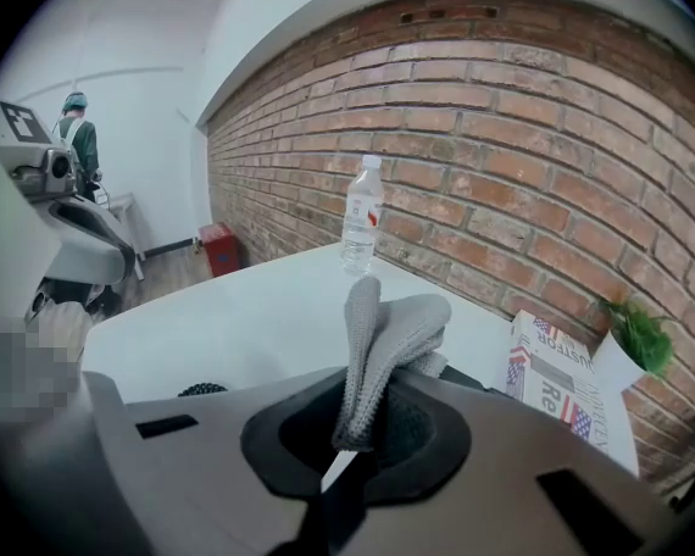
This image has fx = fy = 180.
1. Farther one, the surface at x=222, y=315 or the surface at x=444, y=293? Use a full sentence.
Measured from the camera, the farther of the surface at x=222, y=315 and the surface at x=444, y=293 is the surface at x=444, y=293.
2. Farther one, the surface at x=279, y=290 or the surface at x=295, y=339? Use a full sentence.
Measured from the camera, the farther of the surface at x=279, y=290 and the surface at x=295, y=339 is the surface at x=279, y=290.
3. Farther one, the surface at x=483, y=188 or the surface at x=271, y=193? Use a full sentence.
Measured from the camera, the farther of the surface at x=483, y=188 and the surface at x=271, y=193 is the surface at x=271, y=193.
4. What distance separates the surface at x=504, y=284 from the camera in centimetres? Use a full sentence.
From the lens, the surface at x=504, y=284 is about 28.6 cm away.
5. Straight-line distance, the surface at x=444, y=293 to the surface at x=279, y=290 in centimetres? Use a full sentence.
A straight line from the surface at x=444, y=293 to the surface at x=279, y=290 would be 32.8 cm long.
